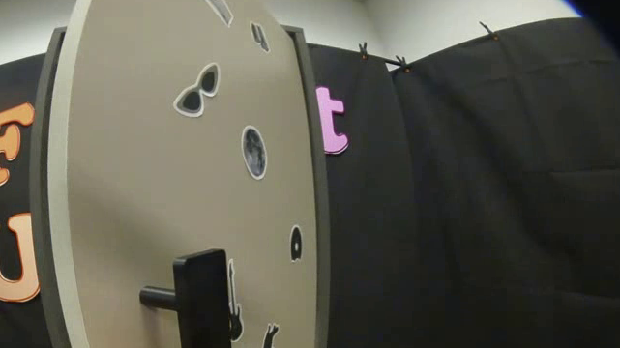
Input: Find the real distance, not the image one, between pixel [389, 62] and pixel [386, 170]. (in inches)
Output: 23.9 inches
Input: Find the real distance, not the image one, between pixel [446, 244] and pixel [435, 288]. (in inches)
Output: 7.6 inches
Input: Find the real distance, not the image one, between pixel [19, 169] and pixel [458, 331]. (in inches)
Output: 60.5 inches
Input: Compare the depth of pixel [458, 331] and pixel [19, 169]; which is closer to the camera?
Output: pixel [19, 169]
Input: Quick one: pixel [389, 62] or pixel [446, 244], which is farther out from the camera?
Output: pixel [389, 62]
